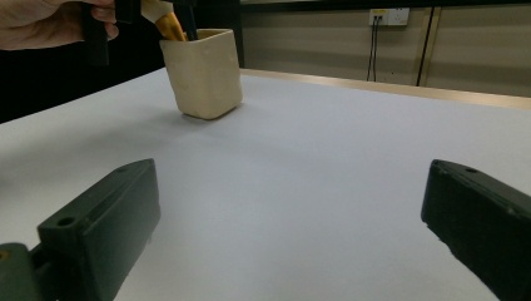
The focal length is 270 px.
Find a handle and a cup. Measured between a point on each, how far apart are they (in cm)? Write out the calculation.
Handle: at (170, 25), depth ≈ 34.9 cm
Cup: at (202, 70), depth ≈ 34.4 cm
Offset in the image plane ≈ 7.3 cm
Depth offset = 34.9 - 34.4 = 0.5 cm
Total distance = √(offset in the image plane² + depth offset²) = √(7.3² + 0.5²) = 7.3 cm
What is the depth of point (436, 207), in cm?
8.3
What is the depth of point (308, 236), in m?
0.199
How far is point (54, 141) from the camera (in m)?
0.382
